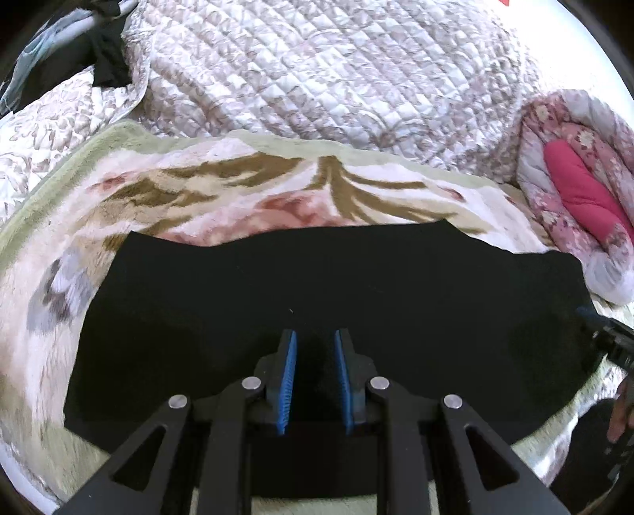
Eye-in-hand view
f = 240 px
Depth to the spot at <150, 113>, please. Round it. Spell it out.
Thirty centimetres.

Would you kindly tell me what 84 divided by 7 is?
12

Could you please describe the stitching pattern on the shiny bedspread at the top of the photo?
It is quilted in a criss-cross diamond pattern.

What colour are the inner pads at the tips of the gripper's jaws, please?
Blue

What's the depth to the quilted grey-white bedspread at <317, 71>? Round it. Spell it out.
Thirty-one centimetres.

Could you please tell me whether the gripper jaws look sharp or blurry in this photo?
Fairly sharp

